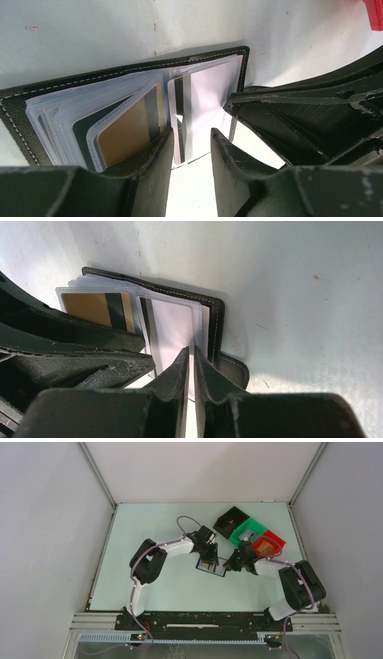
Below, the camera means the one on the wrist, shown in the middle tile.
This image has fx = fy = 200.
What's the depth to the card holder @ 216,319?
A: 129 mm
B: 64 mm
A
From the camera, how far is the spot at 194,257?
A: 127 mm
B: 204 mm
A
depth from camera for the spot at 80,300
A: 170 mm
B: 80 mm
A
